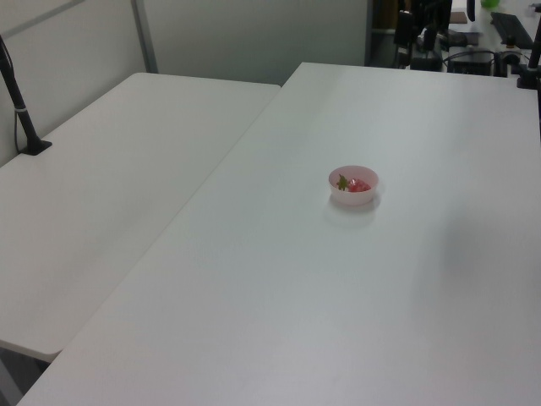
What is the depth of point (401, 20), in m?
0.92
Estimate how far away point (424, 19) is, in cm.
93.4
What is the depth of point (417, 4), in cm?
91.6
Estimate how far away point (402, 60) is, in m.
0.97
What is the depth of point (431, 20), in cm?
97.1
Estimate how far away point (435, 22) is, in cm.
97.4
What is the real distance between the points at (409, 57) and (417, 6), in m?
0.09
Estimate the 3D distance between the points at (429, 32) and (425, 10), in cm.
8.2
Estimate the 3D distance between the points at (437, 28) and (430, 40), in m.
0.03
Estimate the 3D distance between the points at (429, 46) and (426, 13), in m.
0.10
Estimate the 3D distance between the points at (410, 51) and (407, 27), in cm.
5.5
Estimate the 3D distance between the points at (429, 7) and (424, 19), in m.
0.03
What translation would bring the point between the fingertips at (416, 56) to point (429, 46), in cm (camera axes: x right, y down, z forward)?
3.2, -2.4, 1.8
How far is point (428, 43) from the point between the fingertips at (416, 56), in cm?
4.4
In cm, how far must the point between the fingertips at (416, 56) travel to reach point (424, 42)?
4.5
